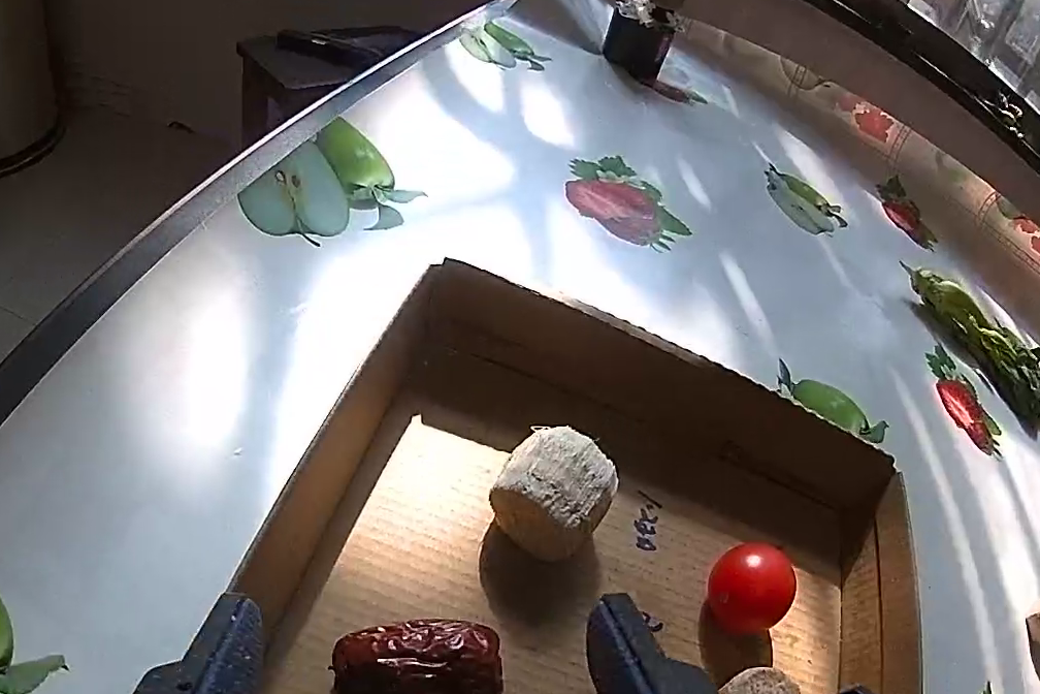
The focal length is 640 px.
1. A vertical partition drawn in the image halfway between the cherry tomato near 751,581 and the pale chunk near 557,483 splits the picture in two. Which part holds the cherry tomato near 751,581: right or left?
Right.
2. Which direction should a lid resting on the cherry tomato near 751,581 be shifted in the image to cover the pale chunk instead, right or left?
Left.
